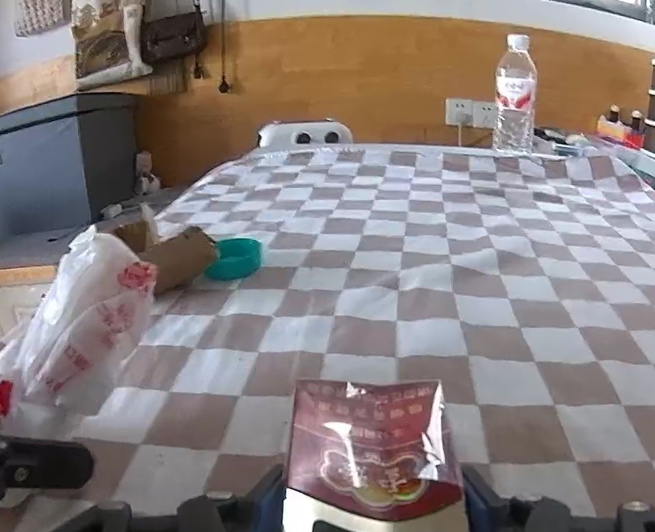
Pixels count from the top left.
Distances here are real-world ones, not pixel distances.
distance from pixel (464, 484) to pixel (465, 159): 0.6 metres.
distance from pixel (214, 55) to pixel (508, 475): 1.6 metres.
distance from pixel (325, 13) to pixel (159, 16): 0.5 metres.
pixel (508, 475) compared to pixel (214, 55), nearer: Pixel (508, 475).
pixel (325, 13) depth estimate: 1.4 metres.
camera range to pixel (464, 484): 0.1 metres.
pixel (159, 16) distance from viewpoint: 1.4 metres.
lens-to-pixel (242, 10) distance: 1.4 metres.
